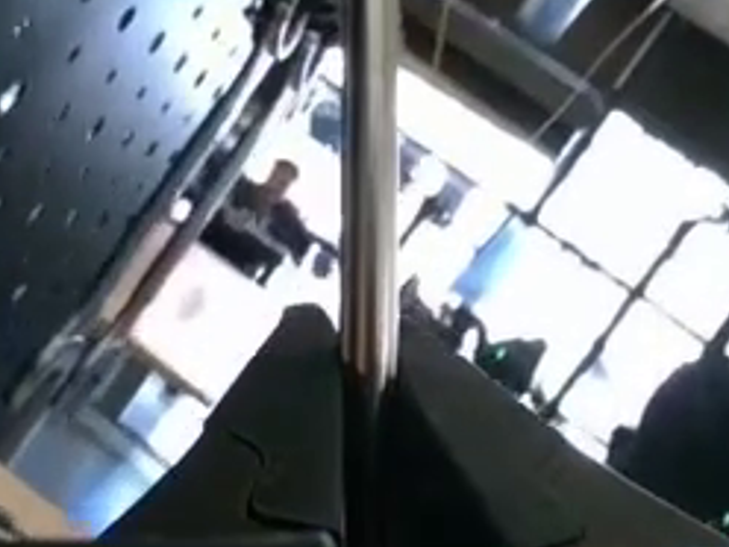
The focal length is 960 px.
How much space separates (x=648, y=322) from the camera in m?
3.64

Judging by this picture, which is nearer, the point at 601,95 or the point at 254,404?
the point at 254,404

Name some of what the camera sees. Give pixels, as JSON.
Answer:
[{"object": "silver wrench", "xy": [363, 1]}]

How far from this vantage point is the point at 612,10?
12.879 ft

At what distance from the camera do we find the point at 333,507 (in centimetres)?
6.5

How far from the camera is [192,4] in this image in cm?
22.5

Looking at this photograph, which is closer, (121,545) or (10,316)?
(121,545)

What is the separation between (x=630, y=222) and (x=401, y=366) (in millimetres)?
3833

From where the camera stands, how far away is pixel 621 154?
12.500 ft

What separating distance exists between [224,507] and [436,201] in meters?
3.67

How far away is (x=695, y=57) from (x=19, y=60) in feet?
13.49

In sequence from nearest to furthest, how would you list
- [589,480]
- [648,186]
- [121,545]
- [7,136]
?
[121,545] < [589,480] < [7,136] < [648,186]

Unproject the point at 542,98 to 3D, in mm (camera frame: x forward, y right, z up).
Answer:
(3782, 686, 690)

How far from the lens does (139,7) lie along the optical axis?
198 millimetres

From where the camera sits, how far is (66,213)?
23.4cm

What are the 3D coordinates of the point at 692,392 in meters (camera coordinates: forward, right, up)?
(0.608, 0.196, -0.071)

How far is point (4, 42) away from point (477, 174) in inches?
142.41

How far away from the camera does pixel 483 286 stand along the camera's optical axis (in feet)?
12.15
